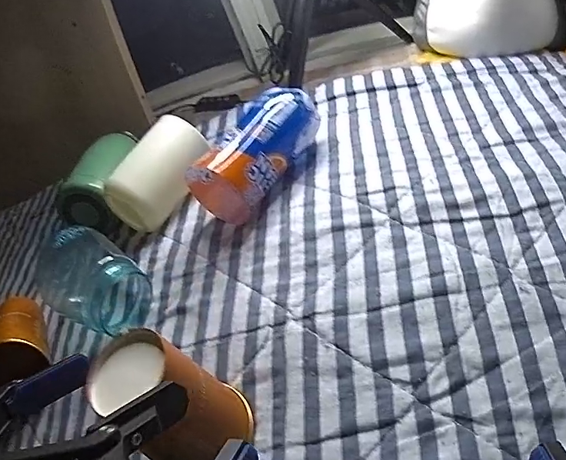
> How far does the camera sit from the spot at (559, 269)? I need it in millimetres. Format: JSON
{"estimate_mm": 264}
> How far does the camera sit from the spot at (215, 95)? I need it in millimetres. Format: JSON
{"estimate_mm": 677}
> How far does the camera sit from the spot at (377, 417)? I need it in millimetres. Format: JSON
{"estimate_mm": 247}
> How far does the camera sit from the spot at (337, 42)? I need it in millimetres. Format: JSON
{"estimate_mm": 631}
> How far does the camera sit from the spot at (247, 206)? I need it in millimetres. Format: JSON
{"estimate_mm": 388}
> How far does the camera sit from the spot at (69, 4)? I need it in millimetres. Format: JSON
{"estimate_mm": 514}
